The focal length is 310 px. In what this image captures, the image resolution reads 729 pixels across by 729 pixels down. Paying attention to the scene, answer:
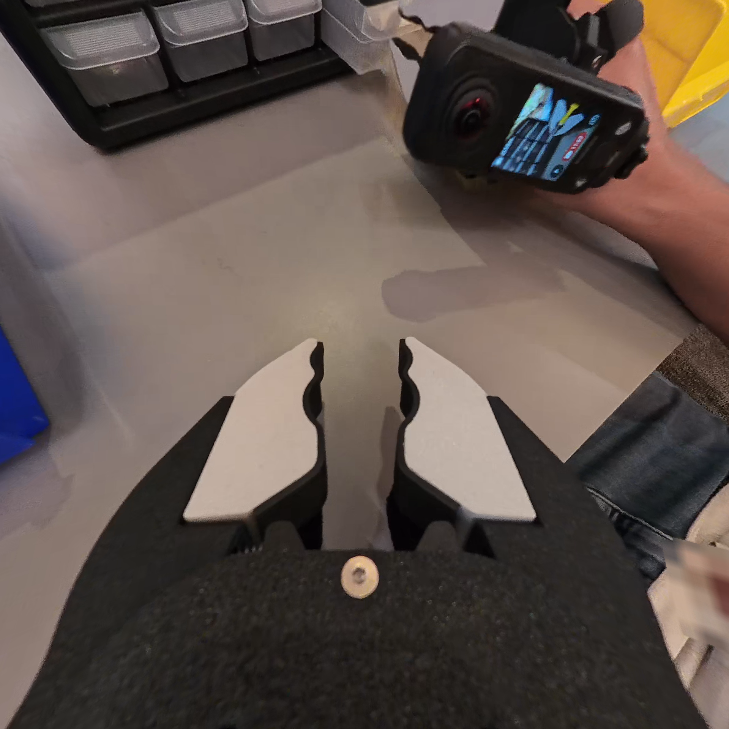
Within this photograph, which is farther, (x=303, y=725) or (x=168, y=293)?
(x=168, y=293)

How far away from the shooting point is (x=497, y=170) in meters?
0.142

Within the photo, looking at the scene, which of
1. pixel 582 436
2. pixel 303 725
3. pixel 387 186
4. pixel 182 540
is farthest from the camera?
pixel 387 186

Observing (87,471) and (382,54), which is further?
(382,54)

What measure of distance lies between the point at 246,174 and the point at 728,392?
1.550m

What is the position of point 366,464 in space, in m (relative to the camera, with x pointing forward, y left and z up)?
(0.167, -0.001, -0.055)

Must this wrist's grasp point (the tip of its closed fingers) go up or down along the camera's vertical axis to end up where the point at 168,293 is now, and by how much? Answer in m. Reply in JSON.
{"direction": "up", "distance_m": 0.033}

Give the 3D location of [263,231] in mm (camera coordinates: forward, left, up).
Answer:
(209, 69, 91)

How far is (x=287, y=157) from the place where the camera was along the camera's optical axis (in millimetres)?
234

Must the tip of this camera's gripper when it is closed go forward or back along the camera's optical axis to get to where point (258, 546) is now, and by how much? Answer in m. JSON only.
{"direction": "back", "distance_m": 0.078}

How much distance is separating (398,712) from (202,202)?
260mm

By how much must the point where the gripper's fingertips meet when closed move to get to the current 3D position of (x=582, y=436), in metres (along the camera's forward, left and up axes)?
(0.042, -0.133, -0.054)

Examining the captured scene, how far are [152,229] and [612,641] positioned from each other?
26.7 centimetres

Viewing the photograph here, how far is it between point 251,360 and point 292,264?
7.1 centimetres

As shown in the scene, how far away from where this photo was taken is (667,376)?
1.022 m

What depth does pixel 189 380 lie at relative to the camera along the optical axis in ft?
0.560

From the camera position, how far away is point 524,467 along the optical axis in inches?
2.80

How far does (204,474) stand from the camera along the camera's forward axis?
0.229 feet

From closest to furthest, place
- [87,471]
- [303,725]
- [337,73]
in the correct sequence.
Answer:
[303,725] → [87,471] → [337,73]

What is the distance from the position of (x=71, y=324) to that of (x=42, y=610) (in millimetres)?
138

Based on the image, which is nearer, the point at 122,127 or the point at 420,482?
the point at 420,482

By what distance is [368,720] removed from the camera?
0.036 m

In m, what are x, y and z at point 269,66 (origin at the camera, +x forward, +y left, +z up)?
(0.237, 0.074, 0.231)

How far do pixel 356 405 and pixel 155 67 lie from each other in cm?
25.7

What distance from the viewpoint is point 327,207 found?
22.3 centimetres

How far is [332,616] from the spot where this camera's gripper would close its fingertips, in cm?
10.9

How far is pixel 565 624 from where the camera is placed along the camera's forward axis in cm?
4.4
